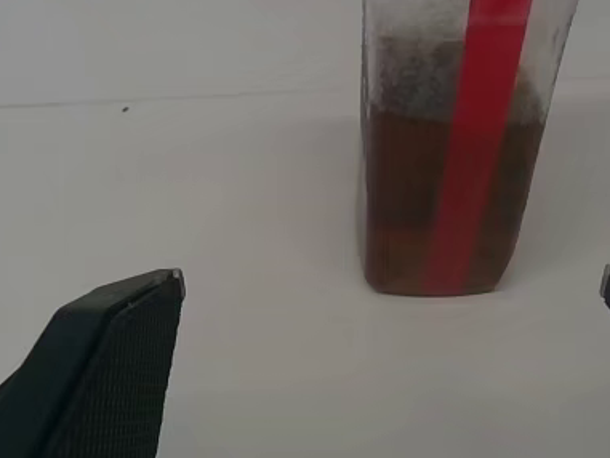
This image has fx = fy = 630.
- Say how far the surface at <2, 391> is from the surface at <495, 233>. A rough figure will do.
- 131 mm
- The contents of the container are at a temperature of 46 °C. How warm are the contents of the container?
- 46 °C
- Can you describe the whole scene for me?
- A transparent container with dark brown contents and a red vertical band stands on a plain whitish surface, with its top cut off by the edge of the photo. A dark, ridged gripper finger reaches in from the lower left, and a sliver of another dark part shows at the right edge. A tiny dark speck is visible at the upper left.
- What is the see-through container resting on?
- It is resting on a plain, pale surface.
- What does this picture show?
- It shows a clear container partly filled with something dark brown, with a red stripe down its side, standing on a pale surface near dark gripper parts.
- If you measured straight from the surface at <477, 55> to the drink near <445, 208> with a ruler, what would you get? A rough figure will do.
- 41 mm
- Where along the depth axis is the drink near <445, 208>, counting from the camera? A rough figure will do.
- 164 mm
